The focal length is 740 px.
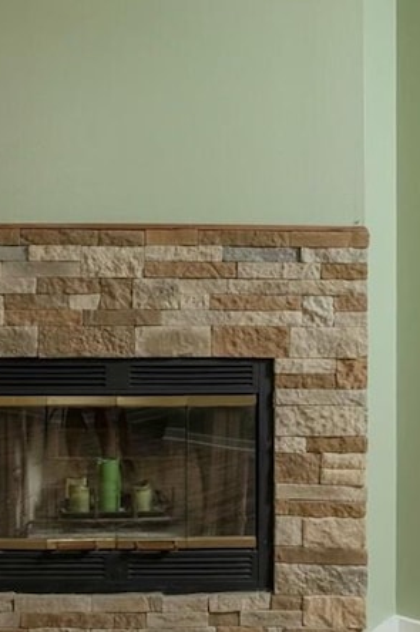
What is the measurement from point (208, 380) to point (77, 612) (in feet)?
2.72

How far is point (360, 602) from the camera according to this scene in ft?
7.67

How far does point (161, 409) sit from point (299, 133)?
0.96 meters

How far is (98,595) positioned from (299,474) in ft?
2.40

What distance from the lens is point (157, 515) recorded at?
94.6 inches

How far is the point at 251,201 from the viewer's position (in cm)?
235

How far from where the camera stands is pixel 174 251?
2.29 meters

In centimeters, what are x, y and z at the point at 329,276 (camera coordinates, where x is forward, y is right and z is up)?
(235, 36, 12)

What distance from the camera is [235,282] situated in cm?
232

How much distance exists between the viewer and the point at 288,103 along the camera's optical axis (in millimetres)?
2358

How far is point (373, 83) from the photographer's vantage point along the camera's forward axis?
2454mm

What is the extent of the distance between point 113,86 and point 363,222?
2.91 ft

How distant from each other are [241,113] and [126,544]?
139cm

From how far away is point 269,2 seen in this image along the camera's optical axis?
7.76 feet

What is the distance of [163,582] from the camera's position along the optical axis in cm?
232

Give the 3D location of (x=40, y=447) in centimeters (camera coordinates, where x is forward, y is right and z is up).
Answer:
(236, -55, -43)

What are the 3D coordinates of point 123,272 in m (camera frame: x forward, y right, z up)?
(2.28, -0.27, 0.13)

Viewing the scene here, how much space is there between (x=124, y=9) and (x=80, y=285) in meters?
0.88
